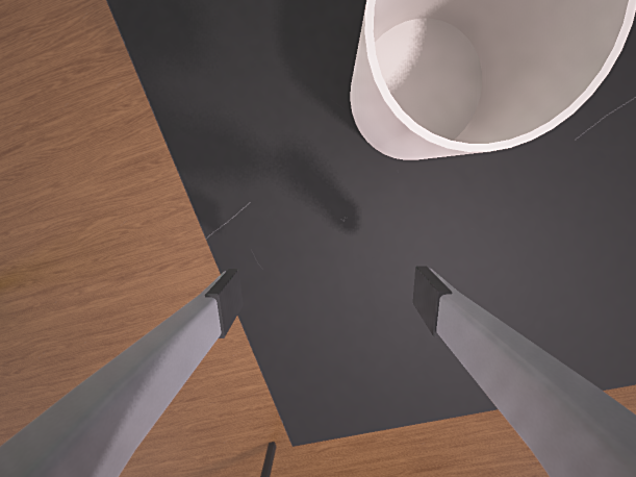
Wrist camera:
<question>Which of the point at (218, 430) and the point at (427, 336) is the camera farther from? Reply in plain English.</question>
<answer>Of the point at (218, 430) and the point at (427, 336), the one farther from the camera is the point at (218, 430).</answer>
<question>whats closer to the camera the mug at (481, 63) or the point at (257, 388)
Reply in plain English.</question>
<answer>In this photo, of the mug at (481, 63) and the point at (257, 388), the one closer to the camera is the mug at (481, 63).</answer>
<question>Guess how far the point at (2, 329) is from the lens. A rough figure will do. Reply in plain English.</question>
<answer>The scene depth at the point at (2, 329) is 1.37 meters.</answer>
<question>is the point at (374, 246) closer than 0.33 meters to the camera
Reply YES or NO.</question>
<answer>YES</answer>
<question>The point at (304, 232) — depth? A rough figure will do. Reply in plain English.</question>
<answer>The point at (304, 232) lies at roughly 0.21 meters from the camera.</answer>
<question>How far away does the point at (539, 291) sit from the point where this was shot? A rough figure will do. Reply in plain English.</question>
<answer>The point at (539, 291) sits 0.21 meters from the camera.</answer>
